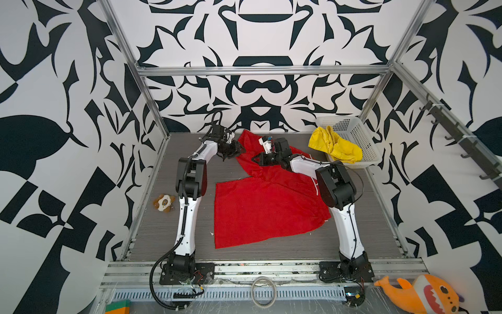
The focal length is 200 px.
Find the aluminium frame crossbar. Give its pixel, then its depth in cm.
(388, 68), 94.4 cm
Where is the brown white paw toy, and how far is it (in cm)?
(164, 202), 91.1 cm
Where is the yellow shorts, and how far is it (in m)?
(324, 139), 1.040 m
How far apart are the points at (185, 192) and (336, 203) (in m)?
0.490
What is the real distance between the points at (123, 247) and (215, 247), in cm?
41.4
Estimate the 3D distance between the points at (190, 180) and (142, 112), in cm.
60.5
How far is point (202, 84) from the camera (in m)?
1.031
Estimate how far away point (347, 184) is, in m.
0.622
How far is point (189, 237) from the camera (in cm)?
66.9
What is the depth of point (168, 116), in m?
1.180
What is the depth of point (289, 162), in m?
0.806
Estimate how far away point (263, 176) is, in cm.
101.0
